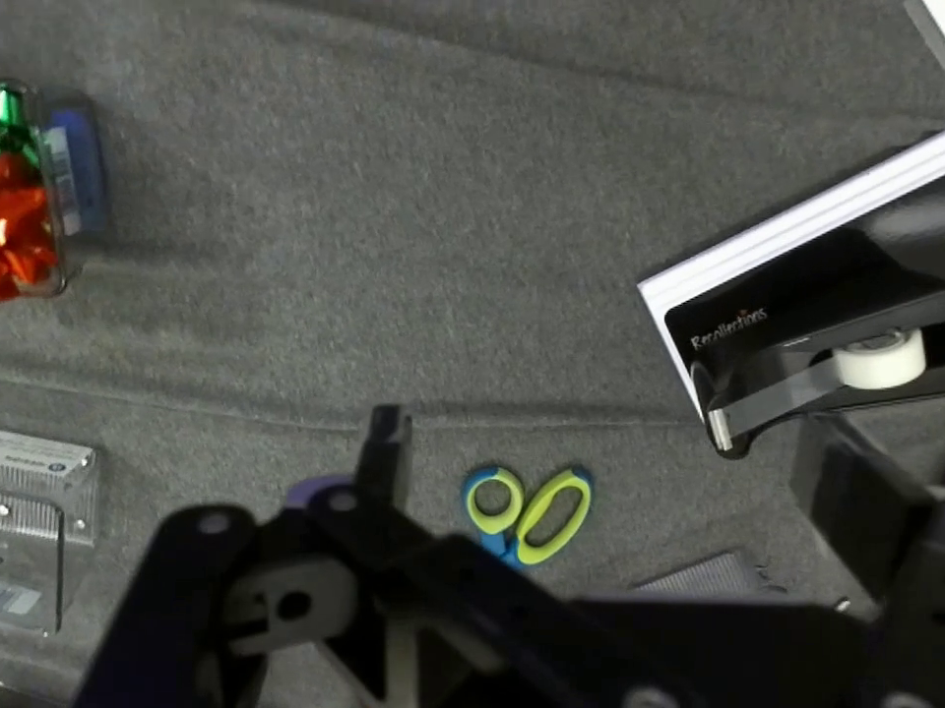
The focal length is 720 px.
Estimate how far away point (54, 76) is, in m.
0.398
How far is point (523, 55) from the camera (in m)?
0.398
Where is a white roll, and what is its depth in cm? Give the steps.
Location: (879, 361)
Edge pixels: (874, 338), (889, 387)
Span in the image = √((889 - 874)² + (387 - 338)²) = 51 px
Real span ≈ 2.8 cm
Distance = focal length · real span / span in the image = 720 · 2.8 / 51 = 39.5 cm
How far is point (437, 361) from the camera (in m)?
0.470
